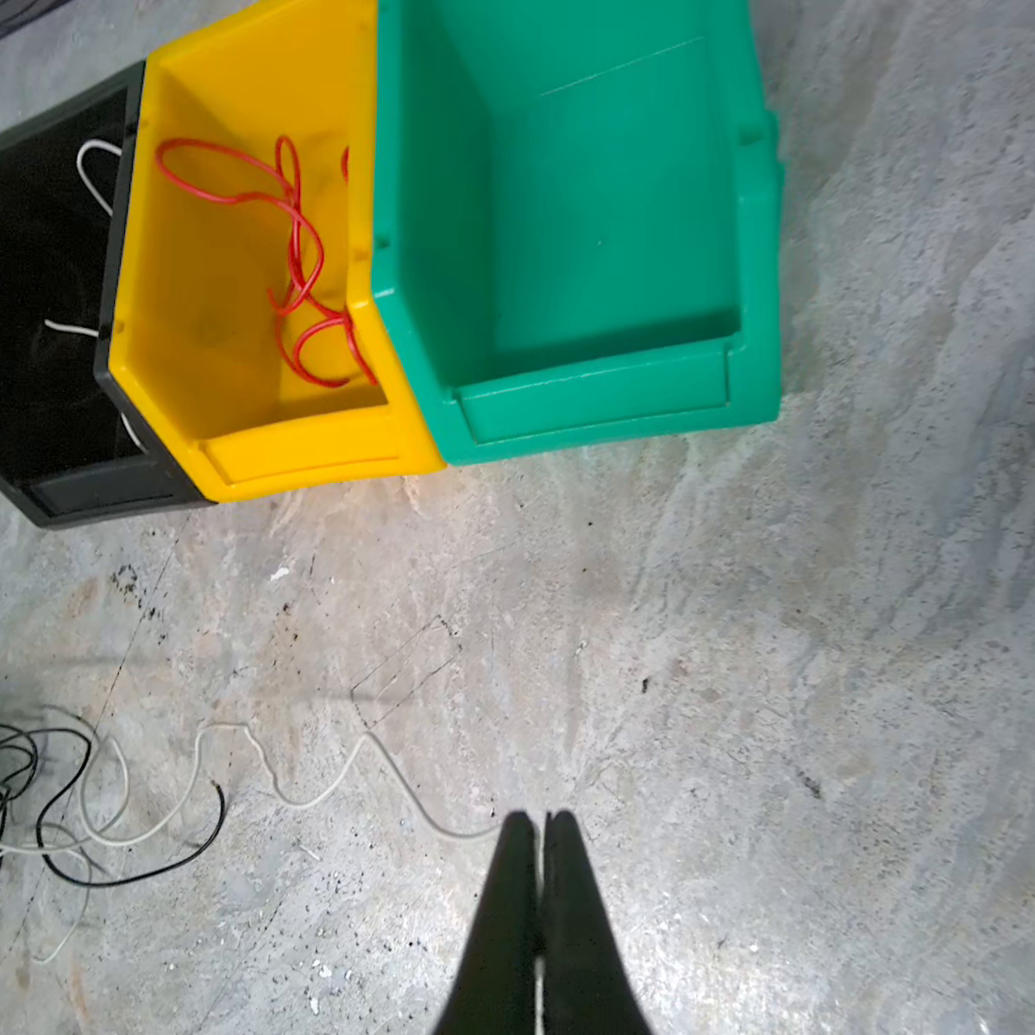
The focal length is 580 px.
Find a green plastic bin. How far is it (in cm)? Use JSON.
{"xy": [579, 174], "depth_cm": 25.5}
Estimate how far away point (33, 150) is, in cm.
29.1
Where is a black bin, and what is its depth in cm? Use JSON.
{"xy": [33, 407], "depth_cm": 30.0}
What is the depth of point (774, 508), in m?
0.21
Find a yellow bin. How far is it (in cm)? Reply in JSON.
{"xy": [274, 73], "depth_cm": 25.2}
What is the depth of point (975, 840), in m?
0.17
